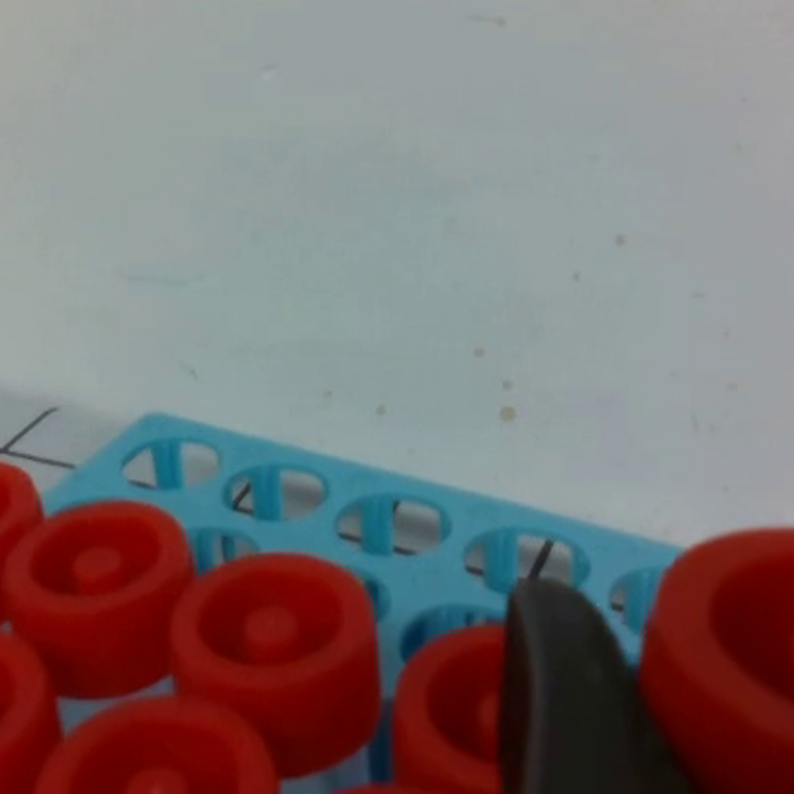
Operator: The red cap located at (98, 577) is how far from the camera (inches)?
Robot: approx. 7.4 in
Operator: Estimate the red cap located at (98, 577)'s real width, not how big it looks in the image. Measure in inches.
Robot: approx. 1.0 in
